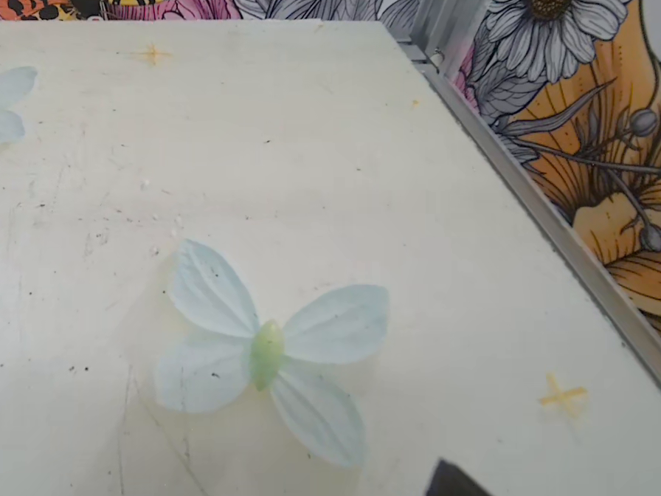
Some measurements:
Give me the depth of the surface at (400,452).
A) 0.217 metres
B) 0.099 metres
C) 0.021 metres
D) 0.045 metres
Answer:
A
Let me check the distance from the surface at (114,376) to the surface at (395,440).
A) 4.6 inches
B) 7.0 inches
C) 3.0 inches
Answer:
A
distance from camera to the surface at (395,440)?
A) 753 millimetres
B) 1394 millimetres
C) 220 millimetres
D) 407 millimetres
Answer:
C
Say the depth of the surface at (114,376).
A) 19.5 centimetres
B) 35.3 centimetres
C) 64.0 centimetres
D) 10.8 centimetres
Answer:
A
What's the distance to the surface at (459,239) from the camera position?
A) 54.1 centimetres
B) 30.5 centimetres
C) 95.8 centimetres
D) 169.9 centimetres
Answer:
B
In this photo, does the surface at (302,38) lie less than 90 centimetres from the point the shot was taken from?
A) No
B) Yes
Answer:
B
